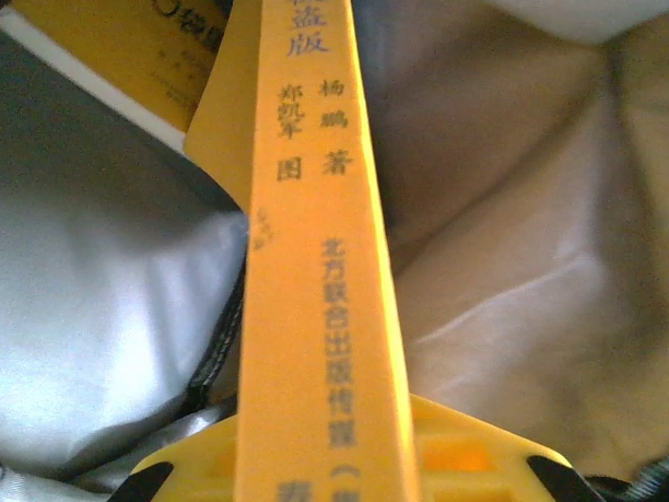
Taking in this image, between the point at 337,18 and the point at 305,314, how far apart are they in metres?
0.05

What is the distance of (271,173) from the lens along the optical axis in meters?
0.06

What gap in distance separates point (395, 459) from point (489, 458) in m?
0.03

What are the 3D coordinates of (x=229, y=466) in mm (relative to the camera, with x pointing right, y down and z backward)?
(-16, 34, -66)

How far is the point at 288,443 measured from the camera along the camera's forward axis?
0.147ft

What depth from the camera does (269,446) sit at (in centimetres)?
4.5

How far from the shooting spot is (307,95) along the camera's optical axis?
67 mm

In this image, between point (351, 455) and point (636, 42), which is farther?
point (636, 42)

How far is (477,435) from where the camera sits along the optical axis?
69 mm

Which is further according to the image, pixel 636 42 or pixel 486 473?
pixel 636 42

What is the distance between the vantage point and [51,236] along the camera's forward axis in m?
0.16

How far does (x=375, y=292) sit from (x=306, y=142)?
0.083ft

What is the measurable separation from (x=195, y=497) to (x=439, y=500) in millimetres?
33

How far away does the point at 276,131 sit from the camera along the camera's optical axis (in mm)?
64

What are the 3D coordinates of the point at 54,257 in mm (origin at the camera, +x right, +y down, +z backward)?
(-103, 2, -156)

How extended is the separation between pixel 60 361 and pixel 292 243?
0.488 feet

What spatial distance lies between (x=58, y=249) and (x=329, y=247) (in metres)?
0.14

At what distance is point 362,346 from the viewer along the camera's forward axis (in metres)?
0.05

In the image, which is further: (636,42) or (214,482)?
(636,42)

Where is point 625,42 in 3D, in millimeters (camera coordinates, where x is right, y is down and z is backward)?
(59, -42, -85)

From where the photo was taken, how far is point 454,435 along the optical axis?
0.227 ft
